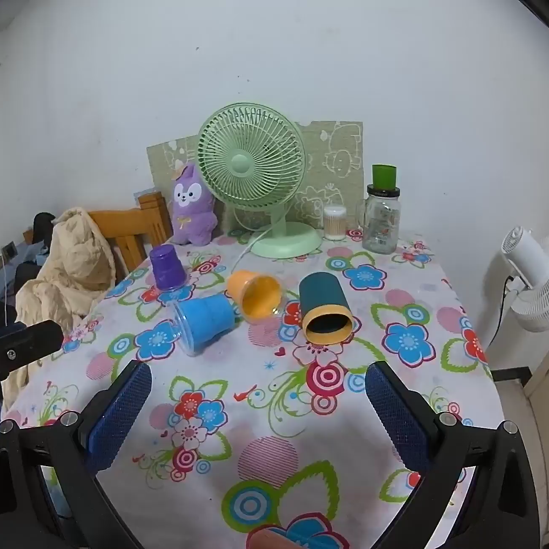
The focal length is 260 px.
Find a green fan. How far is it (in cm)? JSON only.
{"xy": [251, 158], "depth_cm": 41.0}
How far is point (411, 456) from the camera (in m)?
0.062
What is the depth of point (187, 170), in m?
0.629
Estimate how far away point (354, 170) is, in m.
0.565
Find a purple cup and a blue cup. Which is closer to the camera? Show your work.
Purple cup: at (169, 271), depth ≈ 48.1 cm
Blue cup: at (199, 319), depth ≈ 33.1 cm
Depths: 33.1 < 48.1
Answer: blue cup
